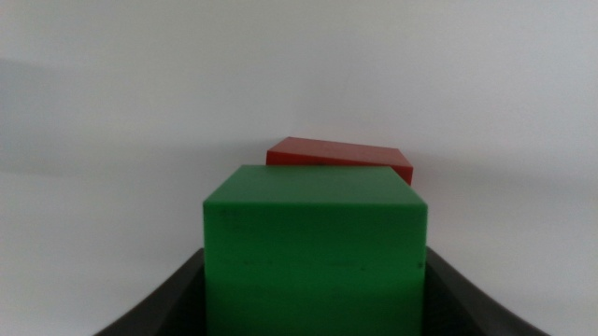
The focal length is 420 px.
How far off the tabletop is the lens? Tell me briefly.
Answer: The camera is at 18.8 centimeters.
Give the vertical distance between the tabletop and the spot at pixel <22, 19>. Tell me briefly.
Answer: Its height is 0.0 centimeters.
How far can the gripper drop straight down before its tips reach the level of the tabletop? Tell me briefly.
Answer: The drop is 7.4 centimeters.
